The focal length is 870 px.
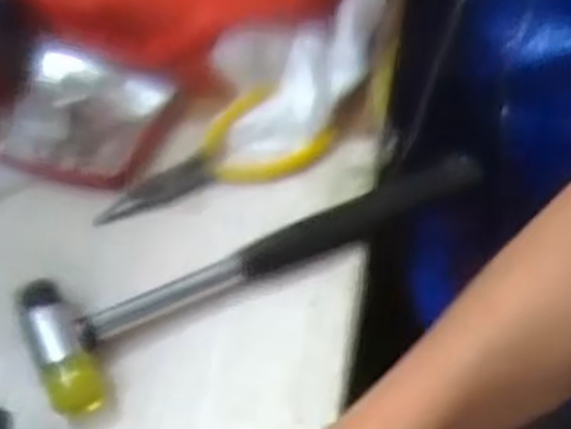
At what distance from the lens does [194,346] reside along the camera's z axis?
40.6 centimetres

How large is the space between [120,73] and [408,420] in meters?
0.275

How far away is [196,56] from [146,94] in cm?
4.2

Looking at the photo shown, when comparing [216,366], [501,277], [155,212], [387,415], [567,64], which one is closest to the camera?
[387,415]

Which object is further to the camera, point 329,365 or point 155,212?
point 155,212

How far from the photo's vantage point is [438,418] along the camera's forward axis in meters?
0.322

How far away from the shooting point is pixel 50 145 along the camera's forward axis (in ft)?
1.581

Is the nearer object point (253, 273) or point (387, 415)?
point (387, 415)

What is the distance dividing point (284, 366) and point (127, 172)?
0.456ft

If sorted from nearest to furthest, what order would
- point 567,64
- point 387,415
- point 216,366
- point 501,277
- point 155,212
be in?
point 387,415 → point 501,277 → point 216,366 → point 155,212 → point 567,64

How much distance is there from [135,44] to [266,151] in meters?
0.093

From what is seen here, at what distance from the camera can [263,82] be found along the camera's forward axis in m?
0.461

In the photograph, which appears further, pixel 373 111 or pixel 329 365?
pixel 373 111

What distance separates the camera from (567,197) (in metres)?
0.377

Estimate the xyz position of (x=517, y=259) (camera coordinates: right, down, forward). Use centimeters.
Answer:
(9.5, 1.8, 36.0)

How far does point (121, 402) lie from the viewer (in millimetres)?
393

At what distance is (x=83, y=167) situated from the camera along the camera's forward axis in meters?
0.469

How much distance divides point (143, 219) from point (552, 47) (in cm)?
27.0

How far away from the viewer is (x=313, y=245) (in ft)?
1.419

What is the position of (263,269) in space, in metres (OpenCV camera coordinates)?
(-0.011, 0.026, 0.422)

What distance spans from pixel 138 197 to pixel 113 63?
85 mm

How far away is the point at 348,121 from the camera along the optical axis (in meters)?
0.466

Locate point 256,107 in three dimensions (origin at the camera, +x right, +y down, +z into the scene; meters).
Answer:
(-0.016, -0.057, 0.463)
